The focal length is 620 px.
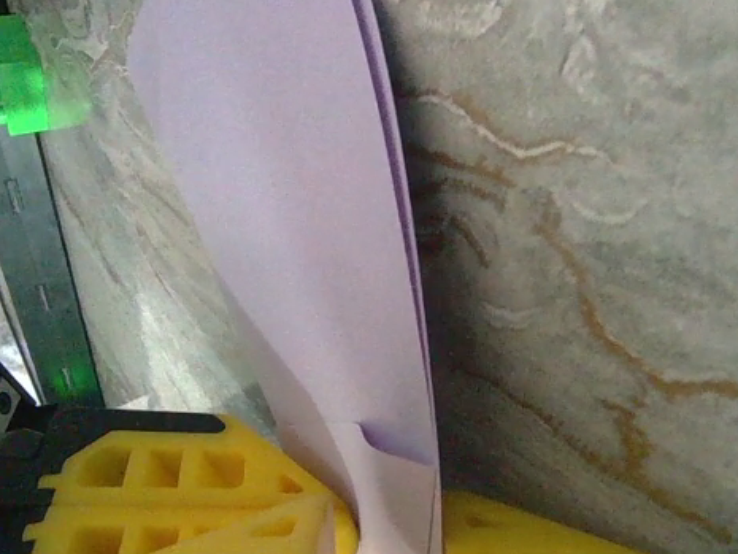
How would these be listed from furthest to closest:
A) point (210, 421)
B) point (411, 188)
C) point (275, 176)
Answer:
1. point (210, 421)
2. point (275, 176)
3. point (411, 188)

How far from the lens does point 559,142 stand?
0.214 feet

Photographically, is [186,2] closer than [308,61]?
No

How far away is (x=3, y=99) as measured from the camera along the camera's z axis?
30.1 cm

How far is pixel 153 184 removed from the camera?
19.8 centimetres

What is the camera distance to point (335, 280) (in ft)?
0.370

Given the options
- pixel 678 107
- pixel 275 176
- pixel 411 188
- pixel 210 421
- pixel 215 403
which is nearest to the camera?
pixel 678 107

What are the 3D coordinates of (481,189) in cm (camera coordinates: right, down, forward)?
(1.4, -1.1, 7.7)

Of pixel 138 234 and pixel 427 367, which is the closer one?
pixel 427 367

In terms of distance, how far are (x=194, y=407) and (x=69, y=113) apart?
0.466ft

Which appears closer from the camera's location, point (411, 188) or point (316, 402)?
point (411, 188)

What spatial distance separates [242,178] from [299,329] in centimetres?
3.4

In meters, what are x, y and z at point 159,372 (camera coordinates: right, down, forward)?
(-0.095, 0.043, 0.280)

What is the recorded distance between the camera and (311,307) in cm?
12.5

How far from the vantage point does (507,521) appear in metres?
0.078

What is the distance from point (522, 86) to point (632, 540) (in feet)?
0.179

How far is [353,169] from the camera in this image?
0.316ft

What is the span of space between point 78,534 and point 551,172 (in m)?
0.113

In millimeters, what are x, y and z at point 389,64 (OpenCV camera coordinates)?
(3, -29, 84)

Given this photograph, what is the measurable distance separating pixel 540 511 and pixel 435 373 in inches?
0.99

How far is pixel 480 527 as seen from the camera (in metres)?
0.078

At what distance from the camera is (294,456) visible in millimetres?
154
